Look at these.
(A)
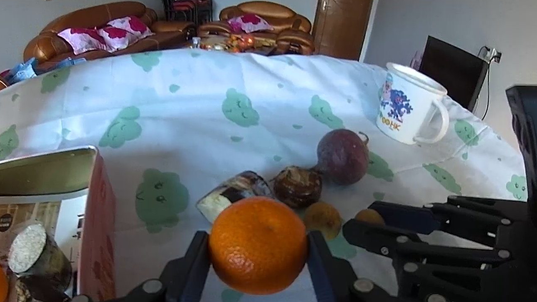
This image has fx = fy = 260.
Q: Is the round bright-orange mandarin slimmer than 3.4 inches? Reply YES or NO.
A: YES
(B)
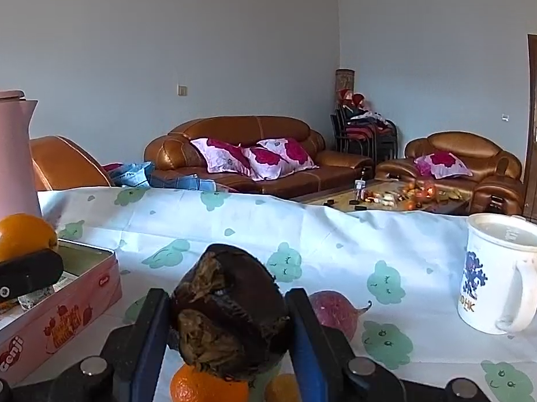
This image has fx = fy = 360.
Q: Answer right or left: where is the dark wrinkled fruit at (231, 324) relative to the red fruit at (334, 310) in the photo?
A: left
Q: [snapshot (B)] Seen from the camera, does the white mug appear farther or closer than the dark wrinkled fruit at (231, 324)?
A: farther
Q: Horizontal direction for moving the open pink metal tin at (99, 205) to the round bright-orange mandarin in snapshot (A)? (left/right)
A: right
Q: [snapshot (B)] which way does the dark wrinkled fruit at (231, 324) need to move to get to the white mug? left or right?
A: right
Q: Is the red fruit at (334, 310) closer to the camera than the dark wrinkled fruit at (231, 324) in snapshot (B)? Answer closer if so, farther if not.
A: farther
